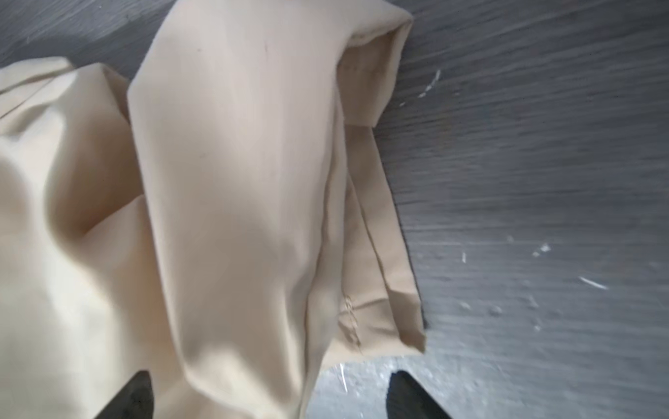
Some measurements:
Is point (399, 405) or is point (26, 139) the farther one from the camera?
Point (26, 139)
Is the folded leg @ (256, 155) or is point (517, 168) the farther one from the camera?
Point (517, 168)
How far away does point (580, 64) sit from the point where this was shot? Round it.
~13 centimetres
